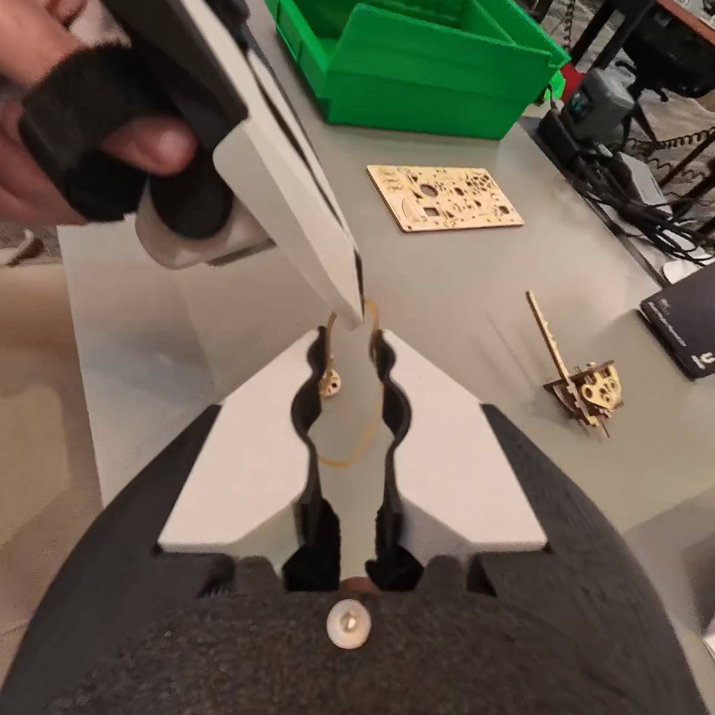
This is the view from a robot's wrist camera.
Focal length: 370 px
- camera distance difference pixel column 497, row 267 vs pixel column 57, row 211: 23.2 cm.
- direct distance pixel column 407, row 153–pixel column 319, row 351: 38.2 cm.
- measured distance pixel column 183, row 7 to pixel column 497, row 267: 33.2 cm.
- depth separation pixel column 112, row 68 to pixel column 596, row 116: 40.5 cm.
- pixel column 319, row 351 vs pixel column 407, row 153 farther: Pixel column 407, row 153.
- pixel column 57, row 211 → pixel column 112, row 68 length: 6.8 cm.
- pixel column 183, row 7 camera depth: 8.6 cm.
